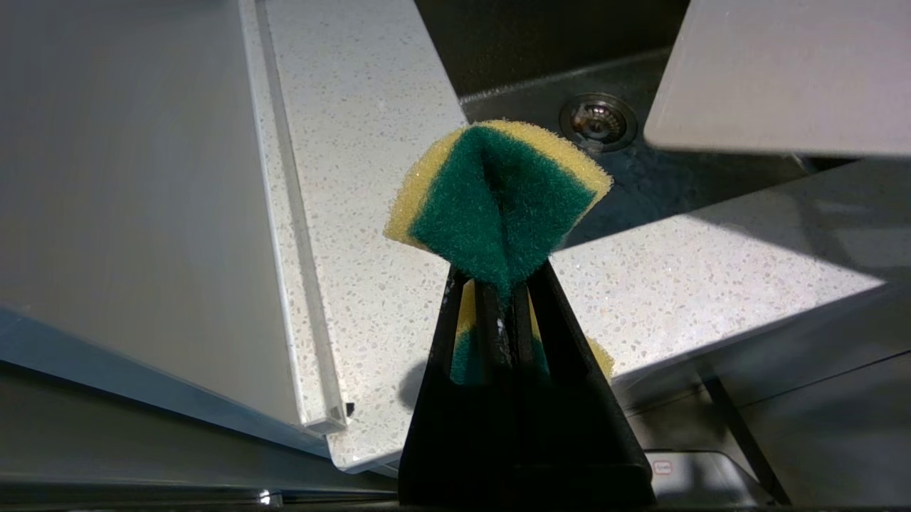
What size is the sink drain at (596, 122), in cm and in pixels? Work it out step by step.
Actual size ≈ 11.6 cm
Edges: (560, 122), (635, 122)
Size in the image = 635 − 560 = 75 px
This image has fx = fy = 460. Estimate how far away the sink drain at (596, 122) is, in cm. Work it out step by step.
Depth = focal length × actual size / size in the image = 460 × 11.6 / 75 = 71.1 cm
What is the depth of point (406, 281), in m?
0.341
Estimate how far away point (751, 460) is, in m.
0.942
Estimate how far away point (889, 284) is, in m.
0.345
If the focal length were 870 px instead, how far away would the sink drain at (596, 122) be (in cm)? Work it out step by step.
Depth = focal length × actual size / size in the image = 870 × 11.6 / 75 = 134.6 cm
